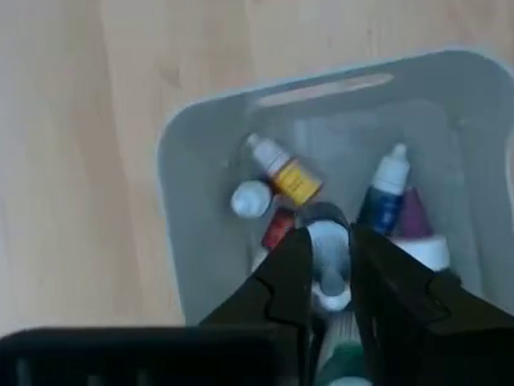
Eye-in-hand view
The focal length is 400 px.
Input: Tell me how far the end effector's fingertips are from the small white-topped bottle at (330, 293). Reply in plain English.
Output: Straight-line range from the fingertips to the small white-topped bottle at (330, 293): 0.015 m.
